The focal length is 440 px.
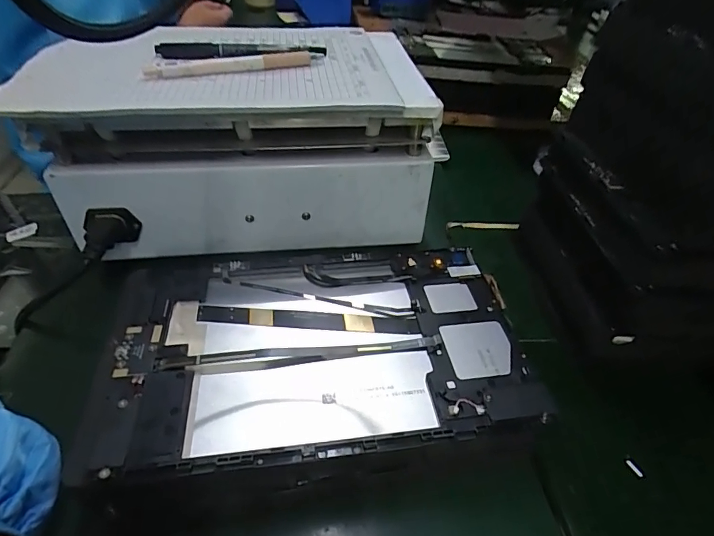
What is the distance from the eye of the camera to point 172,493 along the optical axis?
21.3cm

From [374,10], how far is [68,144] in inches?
47.16

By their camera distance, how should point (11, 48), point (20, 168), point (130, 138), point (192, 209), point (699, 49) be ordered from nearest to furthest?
1. point (699, 49)
2. point (130, 138)
3. point (192, 209)
4. point (11, 48)
5. point (20, 168)

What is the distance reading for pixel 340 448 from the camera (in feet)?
0.728

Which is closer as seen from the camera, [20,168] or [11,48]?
[11,48]

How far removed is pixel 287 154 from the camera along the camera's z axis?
1.132ft

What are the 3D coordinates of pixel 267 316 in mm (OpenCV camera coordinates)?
(-58, 31, 282)

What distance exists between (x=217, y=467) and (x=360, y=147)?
0.247m

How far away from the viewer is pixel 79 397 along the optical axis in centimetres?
37.6

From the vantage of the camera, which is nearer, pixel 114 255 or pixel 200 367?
pixel 200 367

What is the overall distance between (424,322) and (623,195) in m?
0.145

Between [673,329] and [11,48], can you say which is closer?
[673,329]

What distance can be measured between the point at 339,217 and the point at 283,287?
0.337 ft

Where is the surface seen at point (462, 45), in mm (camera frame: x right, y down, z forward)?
(170, -358, 706)

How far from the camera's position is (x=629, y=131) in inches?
10.72

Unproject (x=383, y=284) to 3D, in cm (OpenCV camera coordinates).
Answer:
(1.9, 1.2, 31.3)

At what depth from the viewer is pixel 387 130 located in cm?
33.9

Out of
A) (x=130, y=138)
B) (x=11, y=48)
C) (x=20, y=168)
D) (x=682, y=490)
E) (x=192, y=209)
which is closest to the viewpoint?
(x=682, y=490)

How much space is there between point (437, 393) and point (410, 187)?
0.184 m

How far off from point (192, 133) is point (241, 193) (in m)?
0.058

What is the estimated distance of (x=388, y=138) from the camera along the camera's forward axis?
346 millimetres

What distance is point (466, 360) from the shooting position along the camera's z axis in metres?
0.264

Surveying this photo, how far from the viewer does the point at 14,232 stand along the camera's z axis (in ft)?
1.562
